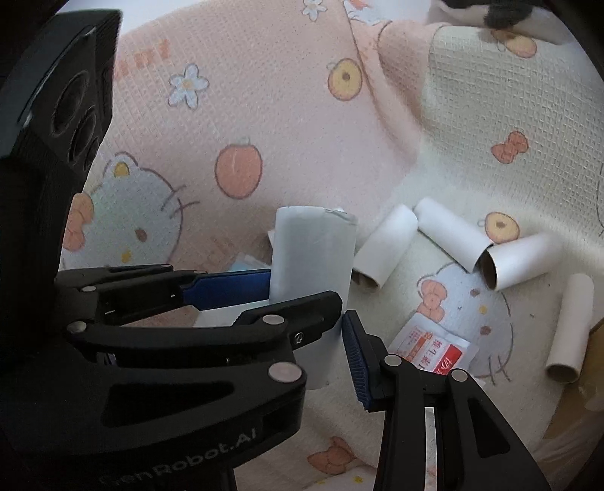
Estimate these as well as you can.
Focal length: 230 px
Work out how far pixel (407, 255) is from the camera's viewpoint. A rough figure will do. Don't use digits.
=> Twenty-five centimetres
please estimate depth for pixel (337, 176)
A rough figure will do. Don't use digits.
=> Thirty-one centimetres
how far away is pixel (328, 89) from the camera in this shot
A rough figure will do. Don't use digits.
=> Twenty-seven centimetres
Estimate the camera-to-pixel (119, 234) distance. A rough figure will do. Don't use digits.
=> Twenty centimetres
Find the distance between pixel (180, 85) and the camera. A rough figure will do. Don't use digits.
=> Eighteen centimetres
